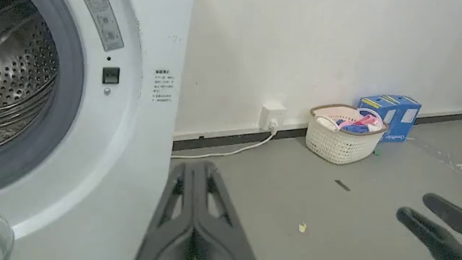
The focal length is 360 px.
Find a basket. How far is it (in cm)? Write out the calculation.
Location: (341, 147)
Edge pixels: (307, 128), (379, 141)
Apparent size = sqrt((379 - 307)^2 + (141 - 128)^2) = 73 px
True size ≈ 28.5 cm
Distance from the camera = focal length * true size / apparent size = 360 * 28.5 / 73 = 140.5 cm
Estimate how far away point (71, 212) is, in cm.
52.0
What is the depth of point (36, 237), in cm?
51.5
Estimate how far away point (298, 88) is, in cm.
137.3
